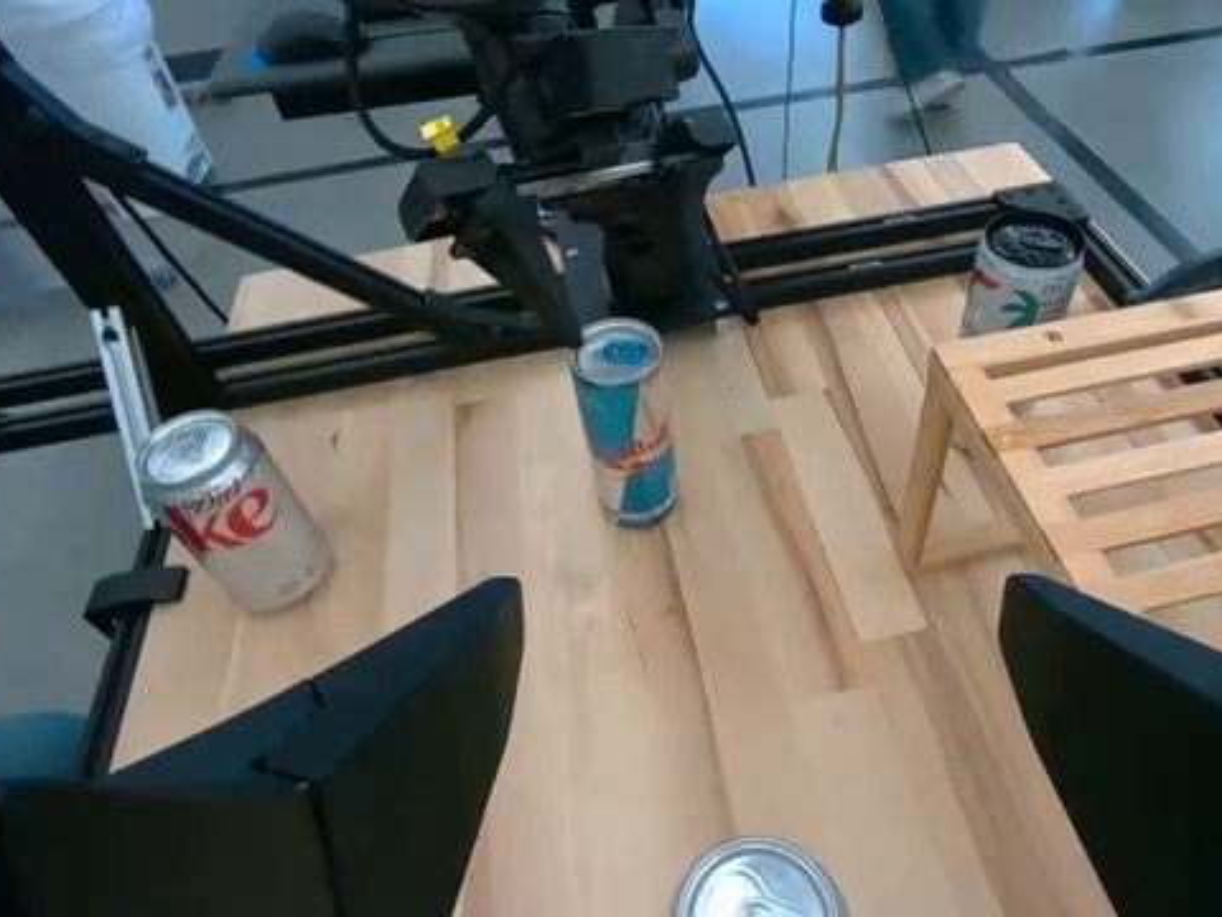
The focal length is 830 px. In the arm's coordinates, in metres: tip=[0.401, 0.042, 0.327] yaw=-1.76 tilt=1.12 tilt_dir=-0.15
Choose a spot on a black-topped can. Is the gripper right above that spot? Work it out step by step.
Black-topped can: at (1032, 250)
Spot straight below the gripper: below the picture
Offset right in the picture ≈ 0.163 m
Offset up in the picture ≈ 0.342 m
Picture right, in the arm's axes = (cos(yaw), sin(yaw)) = (cos(-1.76), sin(-1.76)) = (-0.188, -0.982)
Picture up, in the arm's axes = (-sin(yaw), cos(yaw)) = (0.982, -0.188)
Move = offset right * picture right + offset up * picture up = 0.163 * (-0.188, -0.982) + 0.342 * (0.982, -0.188) = (0.305, -0.224) m
Target = tip + move = (0.401, 0.042) + (0.305, -0.224) = (0.706, -0.182) m
Distance to move = sqrt(0.305^2 + (-0.224)^2) = 0.378 m
Lined up (within 0.02 m)? 0.378 >= 0.02, so no
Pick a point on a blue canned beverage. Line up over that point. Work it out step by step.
Blue canned beverage: at (617, 357)
Spot straight below the gripper: below the picture
Offset right in the picture ≈ -0.070 m
Offset up in the picture ≈ 0.289 m
Picture right, in the arm's axes = (cos(yaw), sin(yaw)) = (cos(-1.76), sin(-1.76)) = (-0.188, -0.982)
Picture up, in the arm's axes = (-sin(yaw), cos(yaw)) = (0.982, -0.188)
Move = offset right * picture right + offset up * picture up = -0.070 * (-0.188, -0.982) + 0.289 * (0.982, -0.188) = (0.297, 0.014) m
Target = tip + move = (0.401, 0.042) + (0.297, 0.014) = (0.698, 0.056) m
Distance to move = sqrt(0.297^2 + 0.014^2) = 0.297 m
Lined up before the move (within 0.02 m)? 0.297 >= 0.02, so no
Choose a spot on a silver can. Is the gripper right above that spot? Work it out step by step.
Silver can: at (217, 487)
Spot straight below the gripper: below the picture
Offset right in the picture ≈ -0.285 m
Offset up in the picture ≈ 0.229 m
Picture right, in the arm's axes = (cos(yaw), sin(yaw)) = (cos(-1.76), sin(-1.76)) = (-0.188, -0.982)
Picture up, in the arm's axes = (-sin(yaw), cos(yaw)) = (0.982, -0.188)
Move = offset right * picture right + offset up * picture up = -0.285 * (-0.188, -0.982) + 0.229 * (0.982, -0.188) = (0.278, 0.237) m
Target = tip + move = (0.401, 0.042) + (0.278, 0.237) = (0.679, 0.279) m
Distance to move = sqrt(0.278^2 + 0.237^2) = 0.365 m
Lined up (within 0.02 m)? 0.365 >= 0.02, so no
